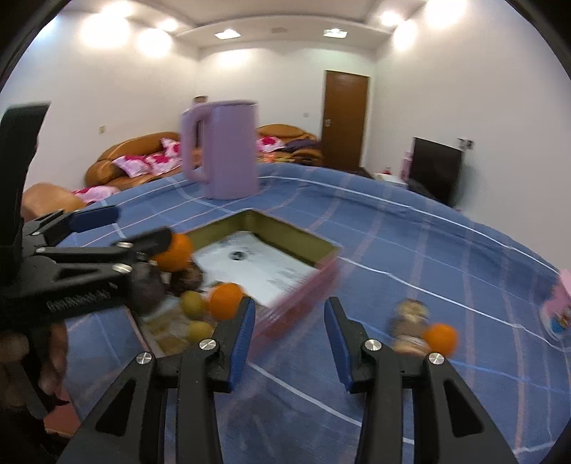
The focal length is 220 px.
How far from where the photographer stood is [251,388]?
137mm

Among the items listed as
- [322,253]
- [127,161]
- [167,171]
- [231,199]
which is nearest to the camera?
[322,253]

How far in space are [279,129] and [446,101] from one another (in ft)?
9.491

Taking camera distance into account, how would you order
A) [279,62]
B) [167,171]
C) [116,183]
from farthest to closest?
[279,62] → [167,171] → [116,183]

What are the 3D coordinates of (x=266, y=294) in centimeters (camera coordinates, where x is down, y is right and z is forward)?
(5.1, -2.2, 22.3)

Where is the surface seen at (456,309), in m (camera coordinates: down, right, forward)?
(0.078, 0.208, 0.204)

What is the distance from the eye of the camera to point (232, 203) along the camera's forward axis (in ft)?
1.388

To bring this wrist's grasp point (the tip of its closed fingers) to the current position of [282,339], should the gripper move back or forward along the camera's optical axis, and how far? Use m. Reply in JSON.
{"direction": "forward", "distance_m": 0.049}

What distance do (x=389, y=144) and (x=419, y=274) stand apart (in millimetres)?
3186

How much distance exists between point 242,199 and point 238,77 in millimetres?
4390

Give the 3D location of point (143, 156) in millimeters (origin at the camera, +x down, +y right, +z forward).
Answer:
(-1126, -1825, 2166)

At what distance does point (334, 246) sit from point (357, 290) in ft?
0.192

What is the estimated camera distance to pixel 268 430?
108 millimetres

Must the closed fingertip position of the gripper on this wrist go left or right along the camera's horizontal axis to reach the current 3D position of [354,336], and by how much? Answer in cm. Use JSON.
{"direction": "right", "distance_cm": 2.7}

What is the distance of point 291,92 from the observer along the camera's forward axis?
135.18 inches

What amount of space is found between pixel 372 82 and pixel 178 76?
3667 millimetres

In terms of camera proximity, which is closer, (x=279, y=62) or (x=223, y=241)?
(x=223, y=241)

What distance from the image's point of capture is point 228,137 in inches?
15.32

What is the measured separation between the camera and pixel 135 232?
309 mm

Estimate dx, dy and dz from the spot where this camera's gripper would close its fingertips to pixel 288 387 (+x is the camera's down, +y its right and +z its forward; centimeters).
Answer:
(6.9, -0.1, 1.1)

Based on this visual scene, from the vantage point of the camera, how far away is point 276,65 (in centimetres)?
314.5

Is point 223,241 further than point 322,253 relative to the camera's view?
Yes

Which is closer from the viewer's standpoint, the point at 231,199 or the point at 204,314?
the point at 204,314

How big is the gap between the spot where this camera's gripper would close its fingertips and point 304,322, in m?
0.077

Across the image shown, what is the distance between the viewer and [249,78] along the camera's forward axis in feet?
10.836

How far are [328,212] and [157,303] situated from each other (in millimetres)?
320

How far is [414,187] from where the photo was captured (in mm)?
1736
